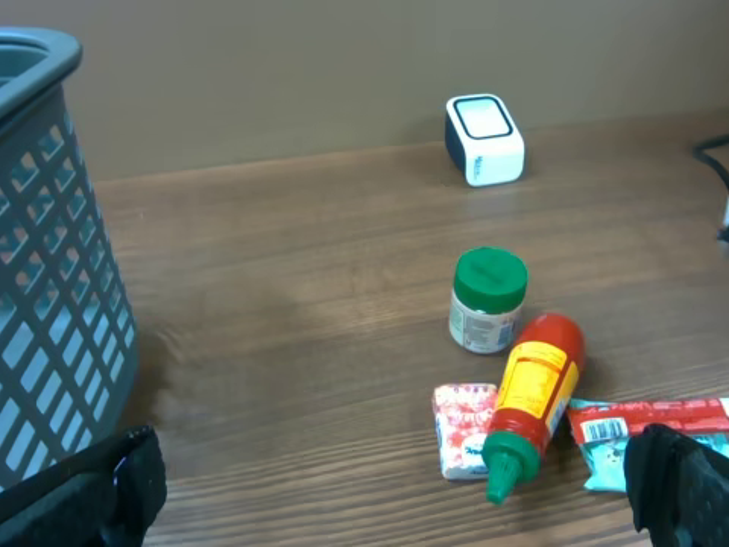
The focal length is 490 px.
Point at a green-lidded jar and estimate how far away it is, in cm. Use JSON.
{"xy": [489, 271], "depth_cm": 44.9}
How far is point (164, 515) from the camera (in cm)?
36.5
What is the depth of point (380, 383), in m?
0.455
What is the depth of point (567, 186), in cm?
71.0
